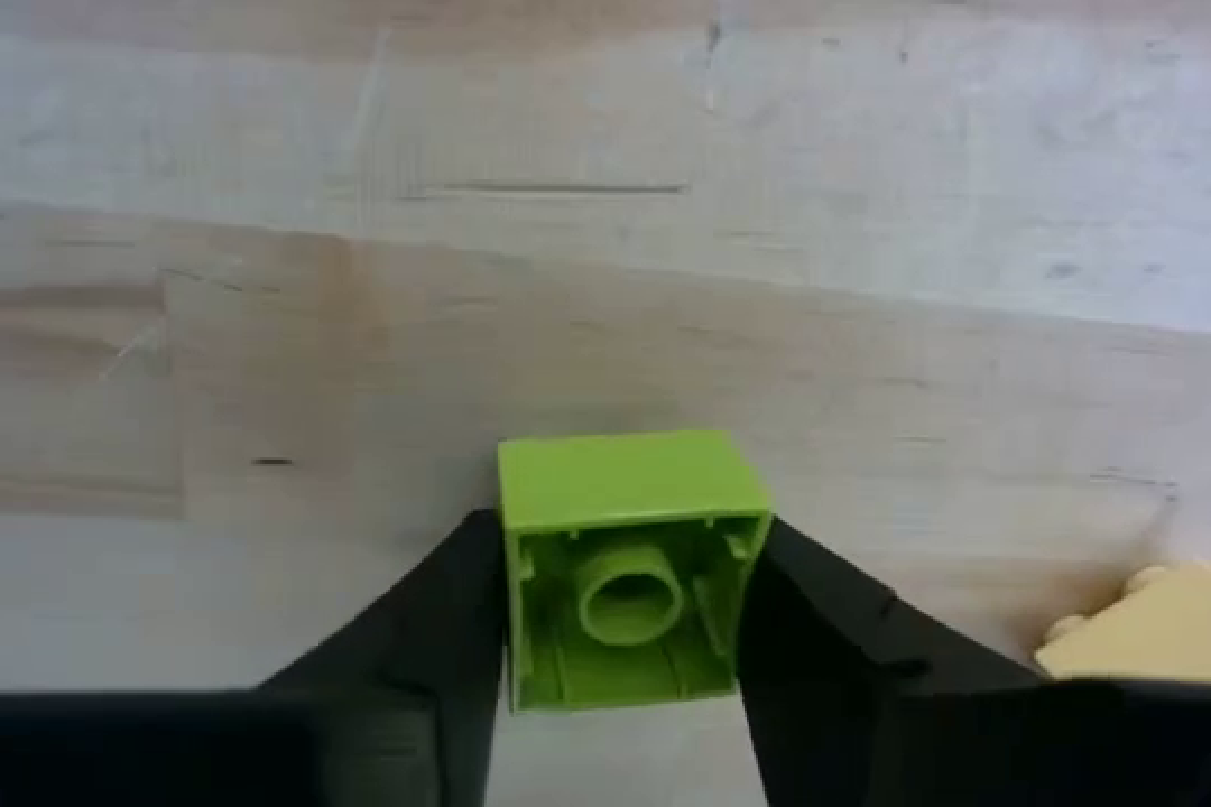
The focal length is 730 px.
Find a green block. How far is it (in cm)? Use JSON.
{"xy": [635, 507], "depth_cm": 8.4}
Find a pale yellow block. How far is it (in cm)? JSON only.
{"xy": [1173, 631], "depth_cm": 11.6}
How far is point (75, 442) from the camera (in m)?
0.096
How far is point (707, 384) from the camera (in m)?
0.102
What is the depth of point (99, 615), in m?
0.110
